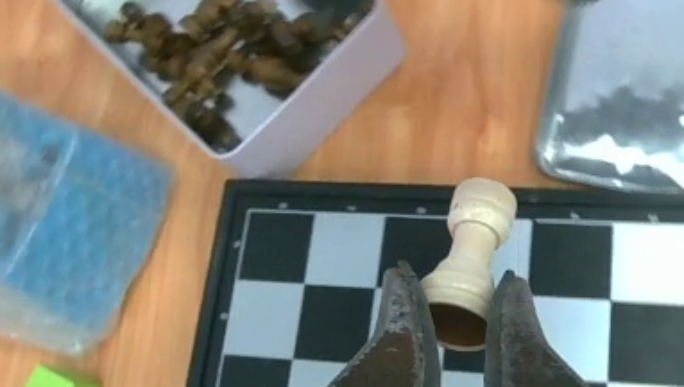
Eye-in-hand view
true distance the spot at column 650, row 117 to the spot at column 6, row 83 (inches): 14.9
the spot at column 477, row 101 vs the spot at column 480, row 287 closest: spot at column 480, row 287
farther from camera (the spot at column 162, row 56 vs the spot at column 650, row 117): spot at column 162, row 56
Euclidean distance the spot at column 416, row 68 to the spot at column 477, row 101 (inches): 1.6
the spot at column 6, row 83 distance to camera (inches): 19.9
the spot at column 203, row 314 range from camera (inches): 15.3
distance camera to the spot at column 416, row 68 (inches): 16.5
